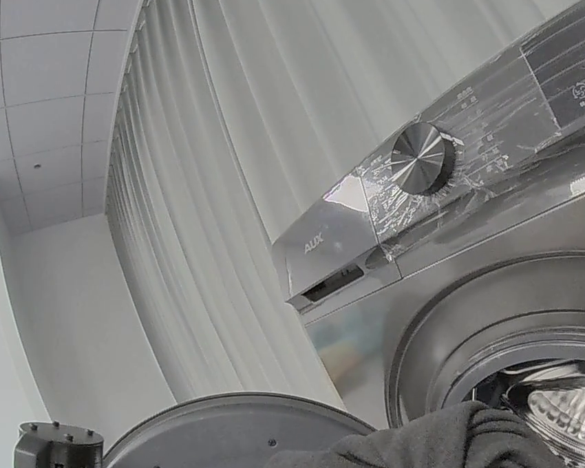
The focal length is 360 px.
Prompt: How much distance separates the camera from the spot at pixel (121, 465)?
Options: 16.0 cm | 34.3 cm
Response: 34.3 cm

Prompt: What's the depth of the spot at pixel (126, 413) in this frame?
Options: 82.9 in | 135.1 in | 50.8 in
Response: 135.1 in

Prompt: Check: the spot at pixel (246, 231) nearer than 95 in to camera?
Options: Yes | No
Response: Yes

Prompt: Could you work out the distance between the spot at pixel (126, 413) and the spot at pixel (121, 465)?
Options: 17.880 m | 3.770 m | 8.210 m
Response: 3.770 m

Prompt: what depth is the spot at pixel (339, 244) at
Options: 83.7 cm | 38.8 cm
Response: 38.8 cm

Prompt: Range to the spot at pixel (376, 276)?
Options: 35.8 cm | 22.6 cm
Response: 35.8 cm

